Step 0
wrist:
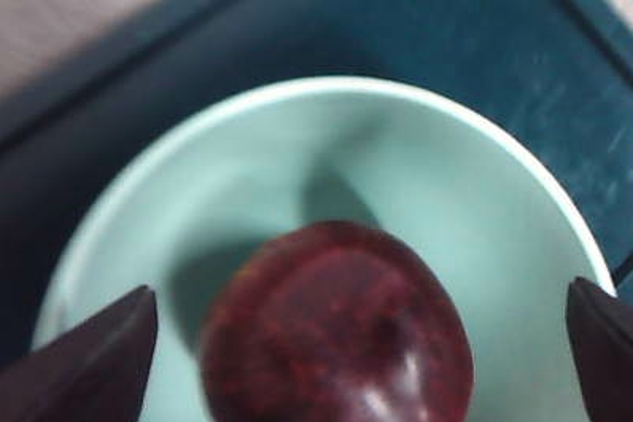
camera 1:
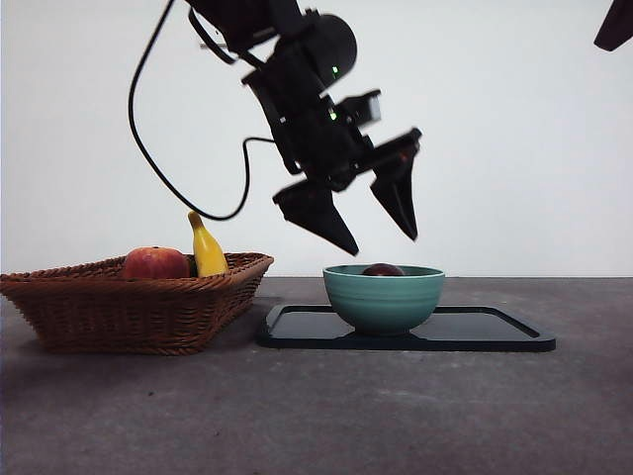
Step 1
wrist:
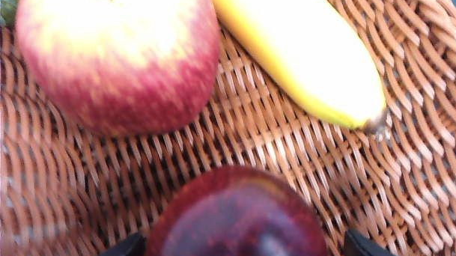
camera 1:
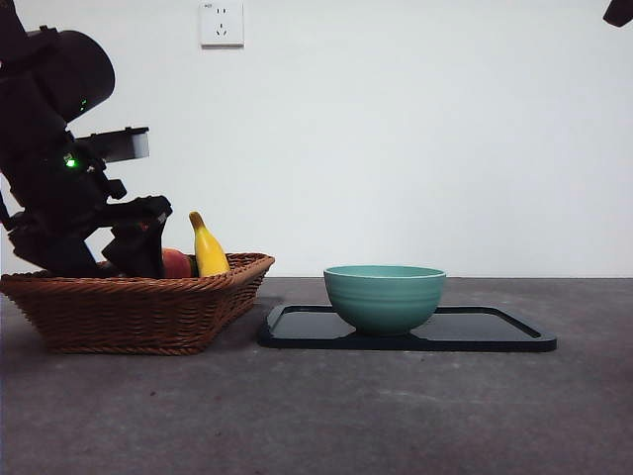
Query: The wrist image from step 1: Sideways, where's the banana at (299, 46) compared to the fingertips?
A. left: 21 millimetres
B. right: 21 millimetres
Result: B
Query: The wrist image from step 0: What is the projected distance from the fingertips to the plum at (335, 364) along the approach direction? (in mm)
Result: 16 millimetres
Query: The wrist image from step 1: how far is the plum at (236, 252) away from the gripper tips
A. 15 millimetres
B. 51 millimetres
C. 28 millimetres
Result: C
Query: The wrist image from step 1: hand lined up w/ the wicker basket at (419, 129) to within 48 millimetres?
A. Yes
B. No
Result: B
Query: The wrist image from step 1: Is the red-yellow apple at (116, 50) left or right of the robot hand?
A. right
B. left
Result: B
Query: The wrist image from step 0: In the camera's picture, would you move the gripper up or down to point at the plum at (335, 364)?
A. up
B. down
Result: B
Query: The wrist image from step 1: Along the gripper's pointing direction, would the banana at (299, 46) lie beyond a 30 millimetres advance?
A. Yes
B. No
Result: A
